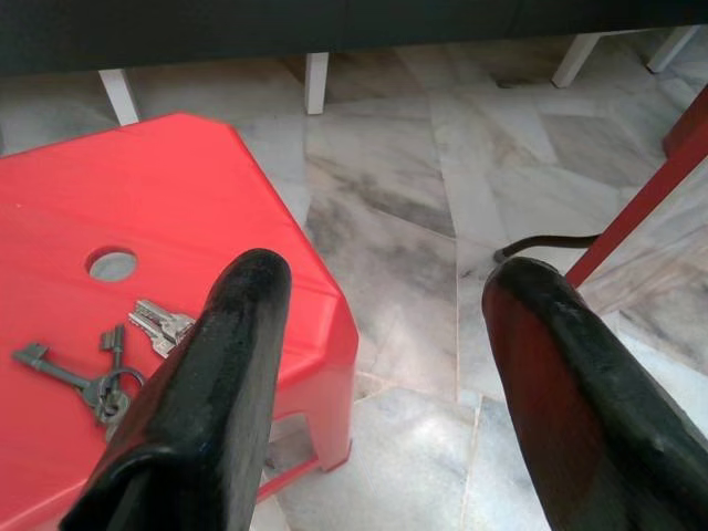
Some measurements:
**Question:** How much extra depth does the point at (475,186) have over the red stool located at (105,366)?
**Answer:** 754 mm

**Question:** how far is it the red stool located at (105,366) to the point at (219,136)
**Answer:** 210 mm

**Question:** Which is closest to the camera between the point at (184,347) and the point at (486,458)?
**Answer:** the point at (184,347)

